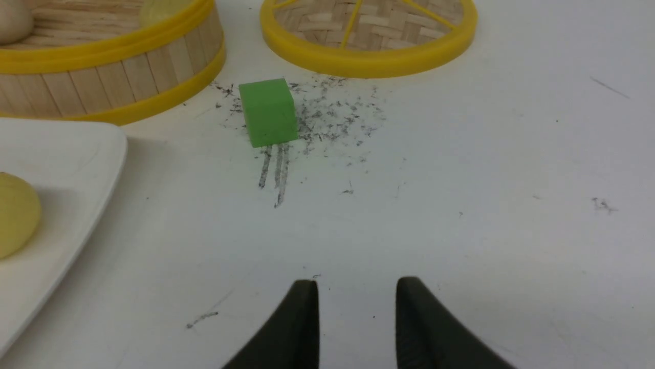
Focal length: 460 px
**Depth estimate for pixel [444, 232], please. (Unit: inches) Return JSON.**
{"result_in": 11.1}

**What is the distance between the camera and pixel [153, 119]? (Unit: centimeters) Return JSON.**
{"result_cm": 37.1}

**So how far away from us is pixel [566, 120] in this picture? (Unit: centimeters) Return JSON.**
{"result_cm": 36.3}

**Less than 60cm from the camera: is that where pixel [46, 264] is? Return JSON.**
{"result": true}

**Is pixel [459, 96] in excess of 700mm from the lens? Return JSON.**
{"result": false}

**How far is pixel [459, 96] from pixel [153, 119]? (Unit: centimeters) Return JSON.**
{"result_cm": 25.1}

